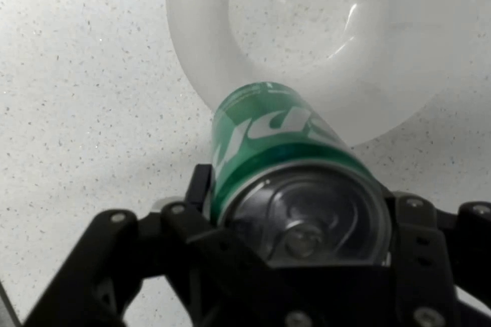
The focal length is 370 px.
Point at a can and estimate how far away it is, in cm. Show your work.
Pixel: (298, 200)
Endpoints: (214, 171), (373, 177)
Size in the image = sqrt((373 - 214)**2 + (177 - 171)**2) = 159 px
Actual size ~ 5.6 cm
Depth = focal length * actual size / size in the image = 370 * 5.6 / 159 = 13.0 cm
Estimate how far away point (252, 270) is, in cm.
8.7
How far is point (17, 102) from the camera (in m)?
0.324
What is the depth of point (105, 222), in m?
0.113
